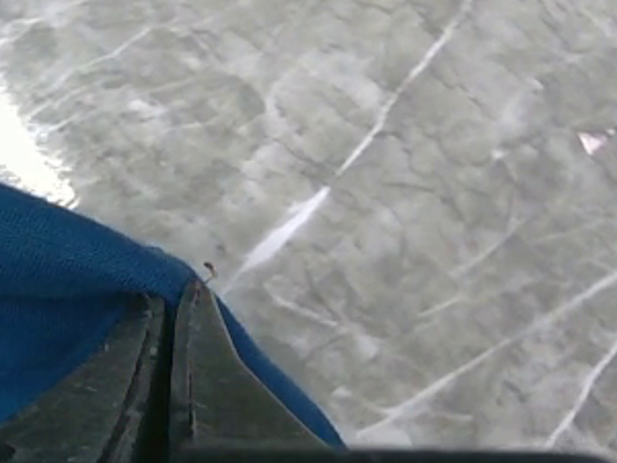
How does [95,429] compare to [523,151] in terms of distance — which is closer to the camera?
[95,429]

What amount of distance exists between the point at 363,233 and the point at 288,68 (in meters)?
0.05

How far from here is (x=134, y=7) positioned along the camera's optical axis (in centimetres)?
21.6

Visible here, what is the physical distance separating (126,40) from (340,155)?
6.8 centimetres

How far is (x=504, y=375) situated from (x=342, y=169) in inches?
2.98

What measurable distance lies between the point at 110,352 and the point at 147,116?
12.1cm

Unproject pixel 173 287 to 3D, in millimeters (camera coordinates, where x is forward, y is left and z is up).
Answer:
(138, 23, -9)

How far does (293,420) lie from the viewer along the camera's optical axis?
0.286 ft

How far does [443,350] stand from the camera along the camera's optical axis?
9.34 inches

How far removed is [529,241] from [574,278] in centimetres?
1.8

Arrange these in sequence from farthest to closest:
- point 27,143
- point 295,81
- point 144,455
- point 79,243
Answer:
point 295,81, point 27,143, point 79,243, point 144,455

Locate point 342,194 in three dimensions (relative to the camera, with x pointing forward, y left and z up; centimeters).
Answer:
(23.0, -0.9, 1.1)

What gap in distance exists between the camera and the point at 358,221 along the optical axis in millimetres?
232

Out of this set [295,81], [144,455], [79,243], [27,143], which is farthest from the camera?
[295,81]

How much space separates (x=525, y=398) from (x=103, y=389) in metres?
0.18

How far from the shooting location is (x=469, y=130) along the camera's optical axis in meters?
0.24

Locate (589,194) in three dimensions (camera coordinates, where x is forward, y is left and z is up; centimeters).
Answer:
(25.1, -8.2, 1.1)

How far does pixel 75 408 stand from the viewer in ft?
0.28

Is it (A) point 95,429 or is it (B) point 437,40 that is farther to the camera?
(B) point 437,40

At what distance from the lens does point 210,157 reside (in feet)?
0.72

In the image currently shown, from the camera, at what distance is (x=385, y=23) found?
0.24 meters

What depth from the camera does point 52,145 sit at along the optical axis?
0.686 ft

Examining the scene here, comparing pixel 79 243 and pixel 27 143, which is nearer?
pixel 79 243
